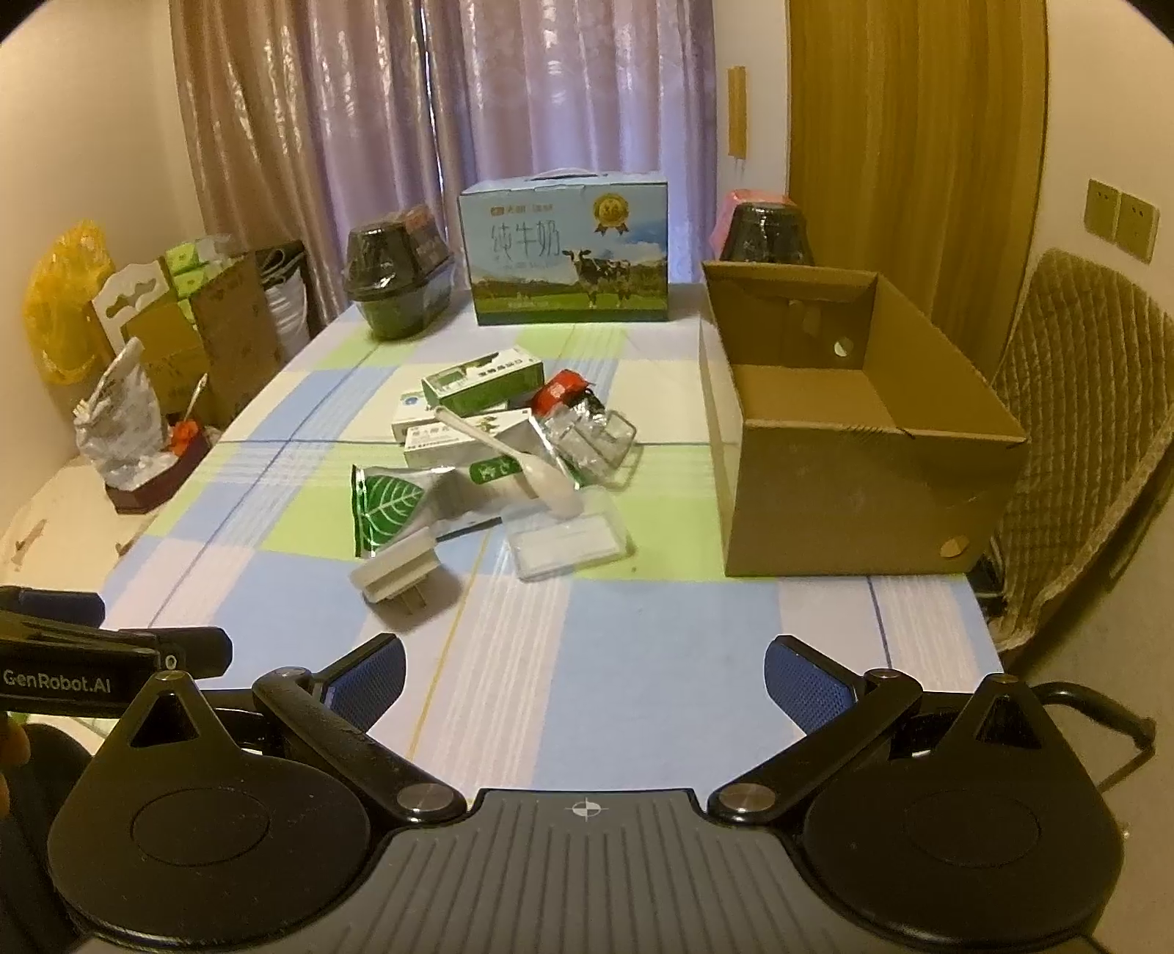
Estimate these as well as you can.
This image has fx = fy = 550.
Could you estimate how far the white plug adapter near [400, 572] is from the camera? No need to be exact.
Estimated at 14 in.
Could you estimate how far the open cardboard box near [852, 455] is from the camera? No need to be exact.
Estimated at 12 in.
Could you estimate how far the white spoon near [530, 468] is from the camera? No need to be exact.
Estimated at 17 in.
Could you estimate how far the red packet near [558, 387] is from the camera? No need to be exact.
Estimated at 22 in.
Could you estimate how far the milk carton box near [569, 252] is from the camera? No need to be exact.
Estimated at 27 in.
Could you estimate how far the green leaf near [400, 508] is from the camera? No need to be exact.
Estimated at 17 in.
